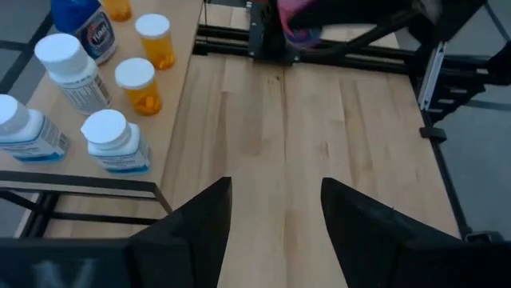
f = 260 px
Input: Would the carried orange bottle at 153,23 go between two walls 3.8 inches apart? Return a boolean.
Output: True
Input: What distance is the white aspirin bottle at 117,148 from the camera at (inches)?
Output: 10.1 inches
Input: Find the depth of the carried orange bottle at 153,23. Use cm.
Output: 34.7 centimeters
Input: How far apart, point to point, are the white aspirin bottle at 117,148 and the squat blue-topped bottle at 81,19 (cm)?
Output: 19.1 centimeters
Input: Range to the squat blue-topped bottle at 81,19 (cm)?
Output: 32.1 centimeters
